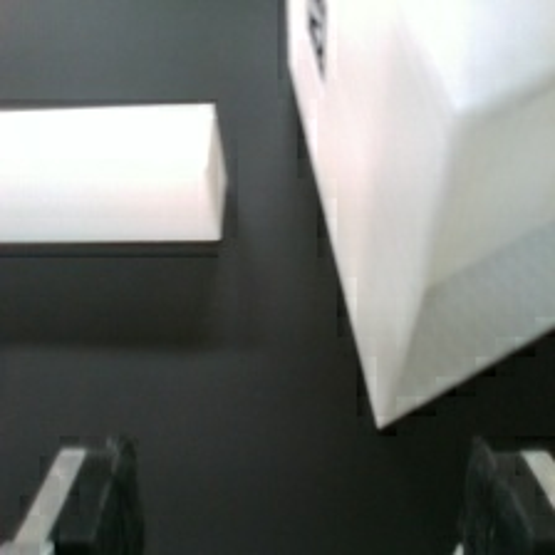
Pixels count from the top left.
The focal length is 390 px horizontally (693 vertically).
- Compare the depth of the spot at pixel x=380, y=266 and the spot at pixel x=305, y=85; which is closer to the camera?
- Of the spot at pixel x=380, y=266 and the spot at pixel x=305, y=85, the one in front from the camera's view is the spot at pixel x=380, y=266.
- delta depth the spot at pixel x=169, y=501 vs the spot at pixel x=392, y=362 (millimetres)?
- Compared with the spot at pixel x=392, y=362, the spot at pixel x=169, y=501 is farther from the lens by 25 millimeters.
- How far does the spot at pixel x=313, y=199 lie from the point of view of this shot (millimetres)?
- The camera is separated from the spot at pixel x=313, y=199 by 187 millimeters.
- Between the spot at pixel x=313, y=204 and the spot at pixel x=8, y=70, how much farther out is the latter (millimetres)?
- The difference in camera distance, the spot at pixel x=8, y=70 minus the spot at pixel x=313, y=204, is 44 millimeters.
